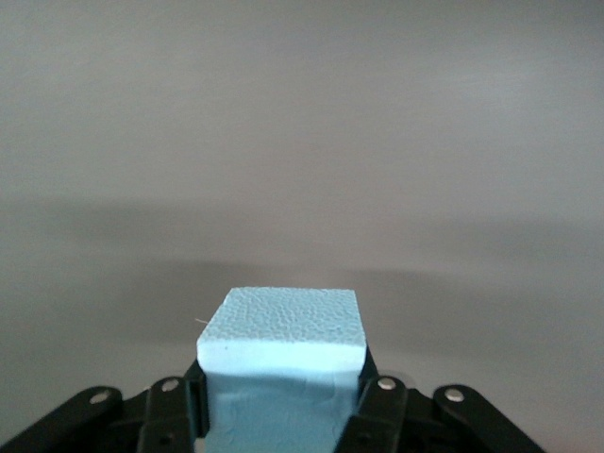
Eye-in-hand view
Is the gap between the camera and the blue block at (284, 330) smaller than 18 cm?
Yep.
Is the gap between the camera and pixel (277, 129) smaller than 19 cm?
Nope.
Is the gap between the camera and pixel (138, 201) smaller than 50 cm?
Yep.
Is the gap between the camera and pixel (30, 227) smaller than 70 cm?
Yep.
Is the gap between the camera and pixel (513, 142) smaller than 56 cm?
Yep.
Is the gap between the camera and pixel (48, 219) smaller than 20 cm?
Nope.
